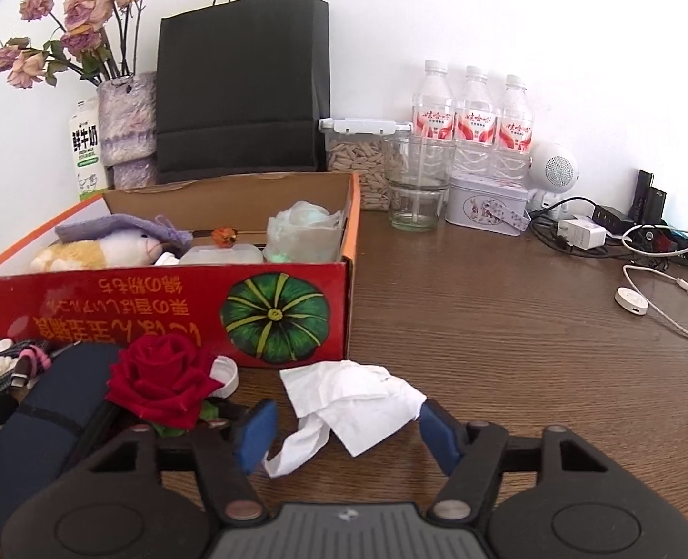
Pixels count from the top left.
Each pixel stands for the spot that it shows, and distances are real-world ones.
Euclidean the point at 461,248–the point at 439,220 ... 3.5 inches
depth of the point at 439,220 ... 17.8 inches
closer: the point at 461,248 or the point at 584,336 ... the point at 584,336
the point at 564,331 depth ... 9.5 inches
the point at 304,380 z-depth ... 5.7 inches
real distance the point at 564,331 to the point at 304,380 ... 8.5 inches
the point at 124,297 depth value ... 7.0 inches
